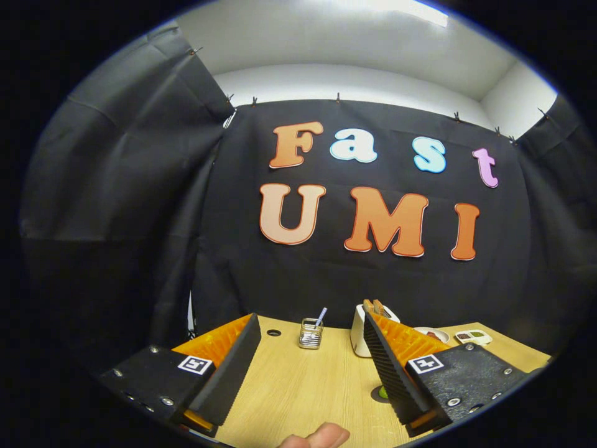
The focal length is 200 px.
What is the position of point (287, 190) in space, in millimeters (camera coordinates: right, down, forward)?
(-50, -173, 911)

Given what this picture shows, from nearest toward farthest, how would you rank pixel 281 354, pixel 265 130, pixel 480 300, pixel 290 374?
1. pixel 290 374
2. pixel 281 354
3. pixel 480 300
4. pixel 265 130

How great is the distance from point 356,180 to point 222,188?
64.8cm

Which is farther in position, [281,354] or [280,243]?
[280,243]

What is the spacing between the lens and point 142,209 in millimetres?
602

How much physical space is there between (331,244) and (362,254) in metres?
0.134

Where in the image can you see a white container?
[359,336]

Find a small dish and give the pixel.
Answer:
(474,337)

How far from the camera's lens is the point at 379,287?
0.743m

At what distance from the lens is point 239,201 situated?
0.954 meters

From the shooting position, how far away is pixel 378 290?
2.436 ft

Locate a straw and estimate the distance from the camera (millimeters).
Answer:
[321,316], 633 millimeters

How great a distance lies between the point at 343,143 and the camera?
91.6 cm

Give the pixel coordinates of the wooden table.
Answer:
(295,391)

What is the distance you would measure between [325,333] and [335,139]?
0.999m

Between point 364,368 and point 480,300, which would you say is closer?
point 364,368

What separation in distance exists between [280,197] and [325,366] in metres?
0.777

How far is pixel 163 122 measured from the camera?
0.597m

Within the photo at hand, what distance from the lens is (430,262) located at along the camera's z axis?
717mm

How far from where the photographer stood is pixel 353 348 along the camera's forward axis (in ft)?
1.729

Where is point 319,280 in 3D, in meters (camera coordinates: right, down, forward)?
(0.086, 0.266, 0.808)
